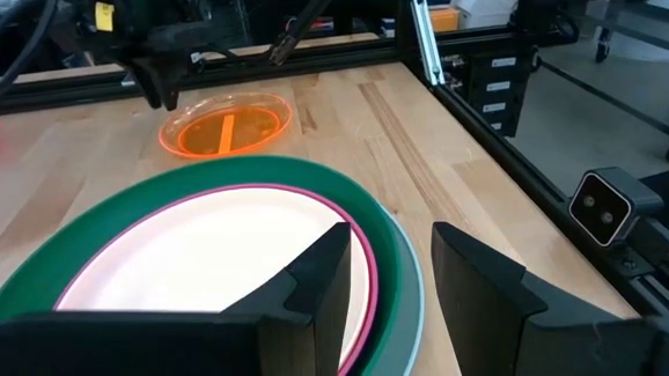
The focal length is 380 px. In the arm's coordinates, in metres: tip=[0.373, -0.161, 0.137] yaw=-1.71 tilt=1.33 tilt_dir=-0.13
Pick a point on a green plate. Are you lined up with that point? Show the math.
Green plate: at (29, 294)
Spot straight below the gripper: below the picture
Error right in the picture ≈ -0.220 m
Error up in the picture ≈ 0.070 m
Picture right, in the arm's axes = (cos(yaw), sin(yaw)) = (cos(-1.71), sin(-1.71)) = (-0.139, -0.990)
Picture up, in the arm's axes = (-sin(yaw), cos(yaw)) = (0.990, -0.139)
Move = error right × picture right + error up × picture up = -0.220 × (-0.139, -0.990) + 0.070 × (0.990, -0.139) = (0.100, 0.208) m
Target = tip + move = (0.373, -0.161) + (0.100, 0.208) = (0.473, 0.047) m
Length of the move = √(0.100² + 0.208²) = 0.231 m
Lined up (within 0.02 m)? 0.231 ≥ 0.02, so no
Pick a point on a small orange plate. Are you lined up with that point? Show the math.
Small orange plate: at (232, 123)
Spot straight below the gripper: below the picture
Error right in the picture ≈ -0.173 m
Error up in the picture ≈ 0.347 m
Picture right, in the arm's axes = (cos(yaw), sin(yaw)) = (cos(-1.71), sin(-1.71)) = (-0.139, -0.990)
Picture up, in the arm's axes = (-sin(yaw), cos(yaw)) = (0.990, -0.139)
Move = error right × picture right + error up × picture up = -0.173 × (-0.139, -0.990) + 0.347 × (0.990, -0.139) = (0.368, 0.123) m
Target = tip + move = (0.373, -0.161) + (0.368, 0.123) = (0.741, -0.038) m
Length of the move = √(0.368² + 0.123²) = 0.388 m
Lined up (within 0.02 m)? 0.388 ≥ 0.02, so no
